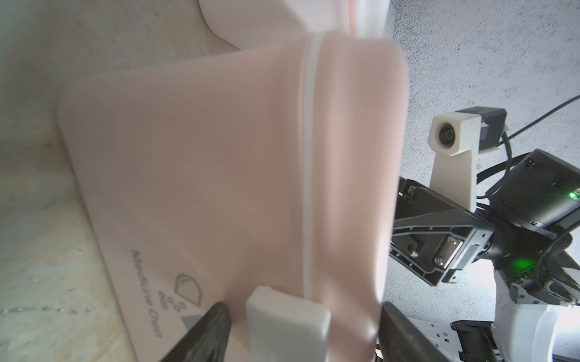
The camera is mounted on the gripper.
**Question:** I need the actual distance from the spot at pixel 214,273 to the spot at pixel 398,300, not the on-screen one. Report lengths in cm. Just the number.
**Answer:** 82.3

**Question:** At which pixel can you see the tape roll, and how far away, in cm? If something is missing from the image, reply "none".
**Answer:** none

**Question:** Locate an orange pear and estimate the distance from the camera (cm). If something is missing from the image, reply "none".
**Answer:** none

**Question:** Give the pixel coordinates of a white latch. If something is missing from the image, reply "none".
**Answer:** 289,319

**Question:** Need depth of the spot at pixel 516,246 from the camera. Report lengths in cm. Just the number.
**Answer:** 22.7

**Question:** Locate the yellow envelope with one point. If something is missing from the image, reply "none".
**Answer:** none

